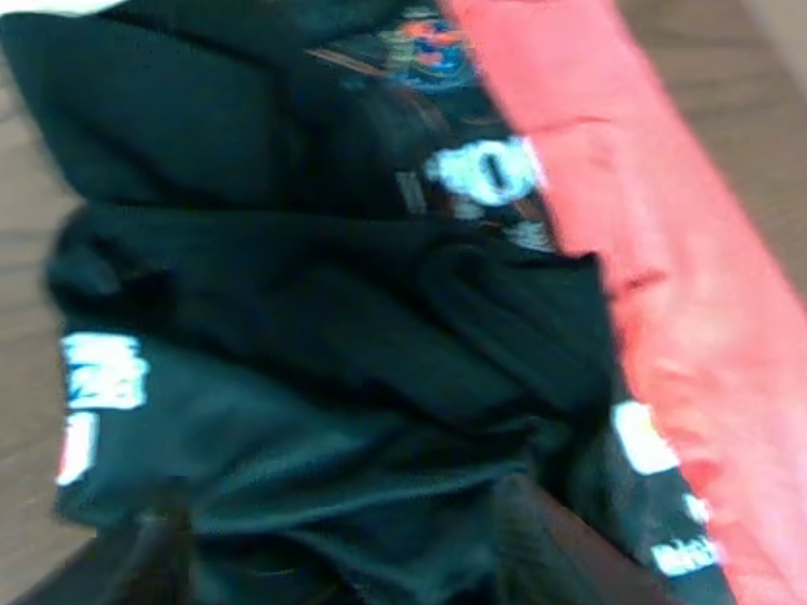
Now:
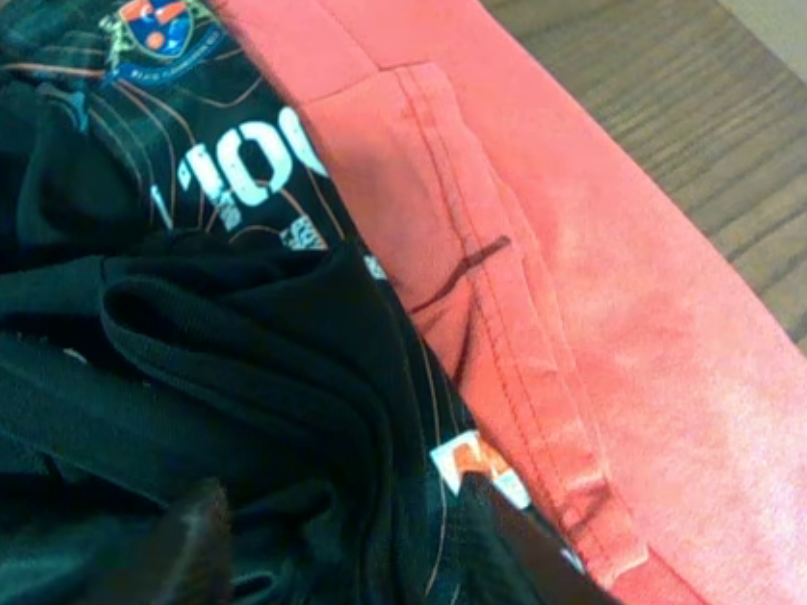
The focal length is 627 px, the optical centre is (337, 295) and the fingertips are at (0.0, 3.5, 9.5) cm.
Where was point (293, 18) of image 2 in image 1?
[520, 61]
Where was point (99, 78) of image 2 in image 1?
[382, 77]
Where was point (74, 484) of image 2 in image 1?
[356, 387]
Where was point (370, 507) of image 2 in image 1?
[582, 440]
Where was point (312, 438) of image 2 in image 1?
[546, 384]
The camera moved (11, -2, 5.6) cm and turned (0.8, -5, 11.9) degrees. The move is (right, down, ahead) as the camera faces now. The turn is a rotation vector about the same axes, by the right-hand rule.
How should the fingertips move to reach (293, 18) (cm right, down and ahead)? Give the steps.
In image 1: (520, 61)
Lens distortion: small
With the camera's turn undone = (520, 61) rotated by (-0.8, 5, -11.9) degrees = (526, 26)
Shift in x = 526 - 293 = 233 px
Pixels from centre = 526 - 337 = 189 px
Depth = (focal length · move right - pixels from centre · move ahead) / shift = (627 · 11 - 189 · 5.6) / 233 = (6897 - 1058.4) / 233 = 5838.6 / 233 = 25.1 cm
Right of the camera = (x - centre x) · depth / focal length = (293 - 337) · 25.1 / 627 = -1.8 cm
Down from the camera = (y - centre y) · depth / focal length = (18 - 295) · 25.1 / 627 = -11.1 cm
Offset = (right, down, depth) - fingertips = (-1.8, -11.1, 25.1) - (0.0, 3.5, 9.5) = (-1.8, -14.6, 15.6) cm
Between the fingers? no
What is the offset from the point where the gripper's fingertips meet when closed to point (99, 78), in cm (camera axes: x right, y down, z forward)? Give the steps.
In image 1: (382, 77)
Lens distortion: small
With the camera's turn undone = (382, 77) rotated by (-0.8, 5, -11.9) degrees = (391, 75)
Shift in x = 391 - 99 = 292 px
Pixels from centre = 391 - 337 = 54 px
Depth = (focal length · move right - pixels from centre · move ahead) / shift = (627 · 11 - 54 · 5.6) / 292 = (6897 - 302.4) / 292 = 6594.6 / 292 = 22.6 cm
Right of the camera = (x - centre x) · depth / focal length = (99 - 337) · 22.6 / 627 = -8.6 cm
Down from the camera = (y - centre y) · depth / focal length = (78 - 295) · 22.6 / 627 = -7.8 cm
Offset = (right, down, depth) - fingertips = (-8.6, -7.8, 22.6) - (0.0, 3.5, 9.5) = (-8.6, -11.3, 13.1) cm
Between the fingers? no
